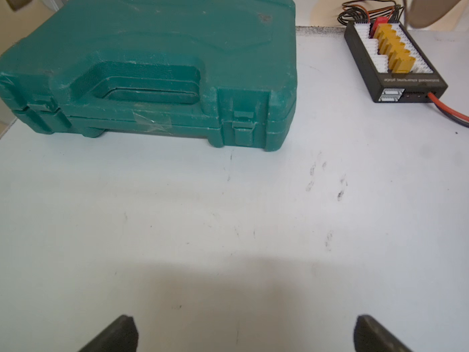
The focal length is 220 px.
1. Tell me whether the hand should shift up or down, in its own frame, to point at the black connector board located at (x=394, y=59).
Move the gripper up.
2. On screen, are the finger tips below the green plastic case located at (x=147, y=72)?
Yes.
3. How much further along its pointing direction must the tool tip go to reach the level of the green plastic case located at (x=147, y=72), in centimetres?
Looks like 15.5 cm.
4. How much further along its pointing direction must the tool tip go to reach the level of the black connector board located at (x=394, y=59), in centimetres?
Looks like 21.0 cm.
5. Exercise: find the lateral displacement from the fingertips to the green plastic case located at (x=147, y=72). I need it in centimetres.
My estimate is 8.4 cm left.
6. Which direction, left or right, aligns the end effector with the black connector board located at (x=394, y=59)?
The answer is right.
